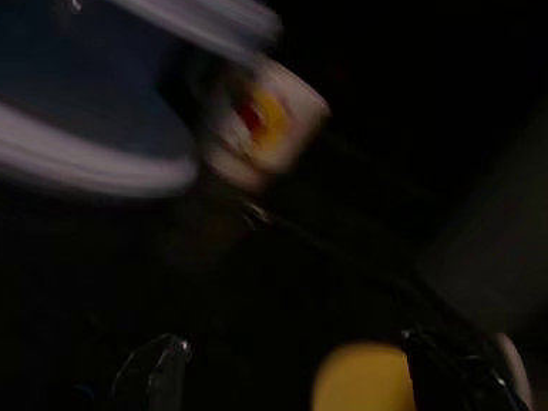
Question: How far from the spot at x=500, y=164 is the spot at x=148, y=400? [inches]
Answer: Around 17.5in

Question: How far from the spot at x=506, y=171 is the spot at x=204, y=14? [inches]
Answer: Around 11.9in

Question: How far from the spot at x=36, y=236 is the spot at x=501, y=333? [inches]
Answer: Around 16.1in

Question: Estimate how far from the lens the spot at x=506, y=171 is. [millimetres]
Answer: Around 466mm

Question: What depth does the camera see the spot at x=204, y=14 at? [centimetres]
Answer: Around 26.2cm

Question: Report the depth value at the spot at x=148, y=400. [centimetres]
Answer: Around 8.1cm

